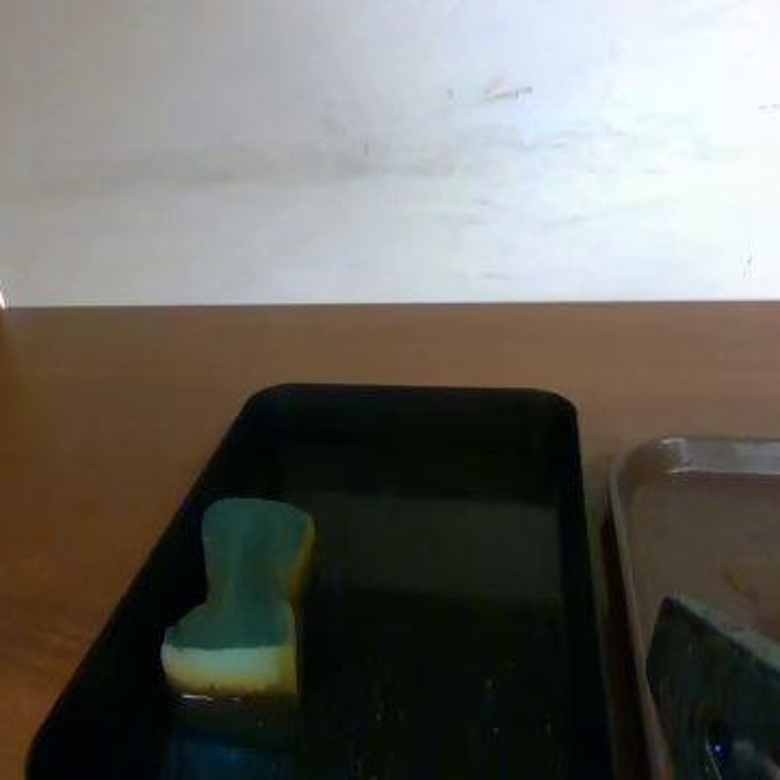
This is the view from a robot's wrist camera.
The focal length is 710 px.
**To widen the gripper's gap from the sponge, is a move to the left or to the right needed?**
right

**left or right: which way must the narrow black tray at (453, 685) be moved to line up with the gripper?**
left

